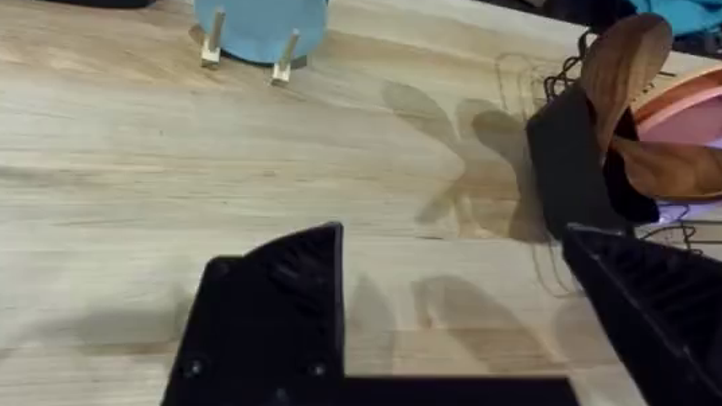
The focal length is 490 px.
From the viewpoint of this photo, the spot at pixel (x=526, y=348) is 511 mm away.
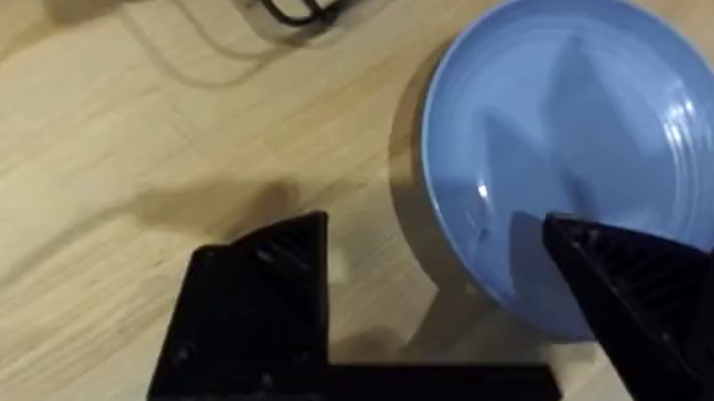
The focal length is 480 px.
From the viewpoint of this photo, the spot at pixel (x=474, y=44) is 246 mm away.
